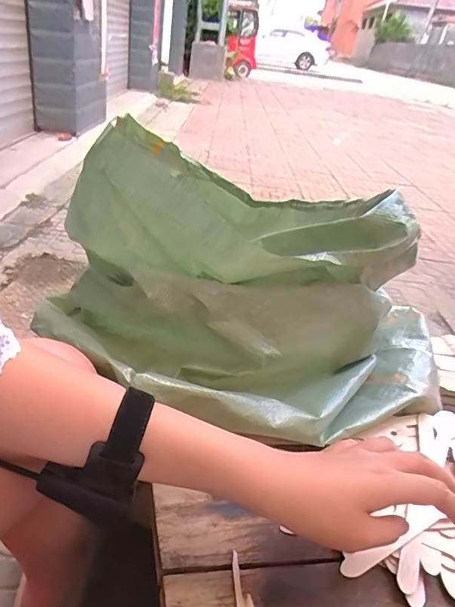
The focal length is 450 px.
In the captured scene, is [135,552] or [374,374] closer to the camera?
[374,374]

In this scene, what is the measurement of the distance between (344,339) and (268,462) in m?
0.24

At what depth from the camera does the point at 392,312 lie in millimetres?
662

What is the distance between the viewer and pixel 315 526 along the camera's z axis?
280mm

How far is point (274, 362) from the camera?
0.46 metres

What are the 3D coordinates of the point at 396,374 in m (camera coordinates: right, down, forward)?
(0.193, 0.084, 0.543)

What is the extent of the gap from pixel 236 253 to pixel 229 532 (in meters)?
0.23

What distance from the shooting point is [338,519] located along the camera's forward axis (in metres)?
0.28

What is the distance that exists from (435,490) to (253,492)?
135mm

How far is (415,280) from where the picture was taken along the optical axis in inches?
83.56

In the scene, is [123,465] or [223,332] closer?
[123,465]

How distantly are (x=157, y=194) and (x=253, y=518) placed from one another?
301mm

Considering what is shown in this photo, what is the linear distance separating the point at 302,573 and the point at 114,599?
473 mm

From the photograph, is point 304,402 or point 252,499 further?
point 304,402

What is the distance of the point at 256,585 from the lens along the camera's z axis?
31.7 cm

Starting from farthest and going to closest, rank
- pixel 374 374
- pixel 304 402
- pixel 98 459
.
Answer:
pixel 374 374 → pixel 304 402 → pixel 98 459

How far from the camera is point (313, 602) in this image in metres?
0.31

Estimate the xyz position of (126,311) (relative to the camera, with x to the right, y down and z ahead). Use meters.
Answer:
(-0.106, 0.008, 0.465)

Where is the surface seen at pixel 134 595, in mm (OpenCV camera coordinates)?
(-147, 467, 655)

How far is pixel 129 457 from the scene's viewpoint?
0.902 ft

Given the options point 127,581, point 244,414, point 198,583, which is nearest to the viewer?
point 198,583

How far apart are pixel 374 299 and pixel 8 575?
665mm

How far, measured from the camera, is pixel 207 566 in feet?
1.05
